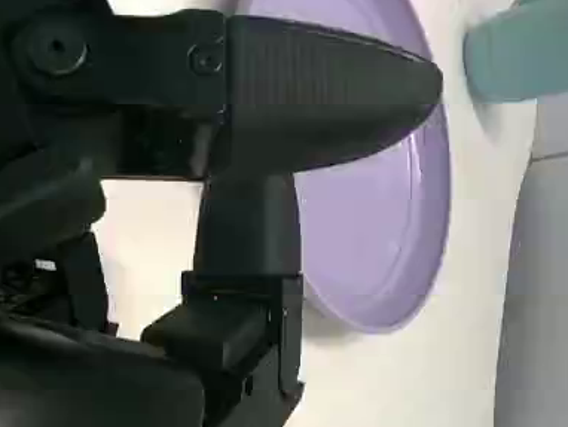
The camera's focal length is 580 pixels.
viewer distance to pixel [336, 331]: 0.322m.
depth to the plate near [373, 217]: 0.353m.
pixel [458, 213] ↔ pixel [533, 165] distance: 0.224m.
